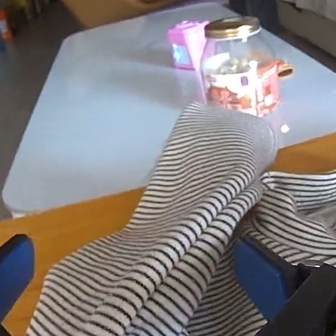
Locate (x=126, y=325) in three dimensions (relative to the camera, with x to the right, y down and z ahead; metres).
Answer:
(-0.014, 0.056, 0.144)

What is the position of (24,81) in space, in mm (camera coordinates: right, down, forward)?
(-956, -578, 2679)

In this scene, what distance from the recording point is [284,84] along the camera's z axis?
2.386 feet

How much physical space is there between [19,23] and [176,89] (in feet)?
15.576

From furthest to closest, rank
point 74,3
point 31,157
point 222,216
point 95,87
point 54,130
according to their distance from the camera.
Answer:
point 74,3, point 95,87, point 54,130, point 31,157, point 222,216

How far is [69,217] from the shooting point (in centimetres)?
31.3

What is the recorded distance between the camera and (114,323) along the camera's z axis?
0.468 ft

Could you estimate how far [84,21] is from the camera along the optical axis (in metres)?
2.235

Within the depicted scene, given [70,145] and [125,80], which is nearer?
[70,145]

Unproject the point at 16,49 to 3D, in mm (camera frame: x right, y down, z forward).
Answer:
(-1378, -1076, 3599)

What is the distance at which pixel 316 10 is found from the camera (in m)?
1.676

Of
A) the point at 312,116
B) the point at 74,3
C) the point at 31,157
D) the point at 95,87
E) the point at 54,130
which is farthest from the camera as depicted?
the point at 74,3

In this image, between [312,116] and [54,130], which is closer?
[312,116]

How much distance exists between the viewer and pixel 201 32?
84.5 centimetres

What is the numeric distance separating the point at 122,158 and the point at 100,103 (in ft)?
0.805

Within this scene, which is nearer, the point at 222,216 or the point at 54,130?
the point at 222,216

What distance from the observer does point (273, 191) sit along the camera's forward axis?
0.225 m

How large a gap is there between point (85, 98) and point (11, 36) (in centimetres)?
383.1

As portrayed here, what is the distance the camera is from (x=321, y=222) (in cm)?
22.6

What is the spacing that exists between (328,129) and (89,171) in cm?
35.0

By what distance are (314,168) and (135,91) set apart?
0.598m

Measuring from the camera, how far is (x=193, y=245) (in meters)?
0.176

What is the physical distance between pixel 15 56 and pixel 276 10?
7.326ft
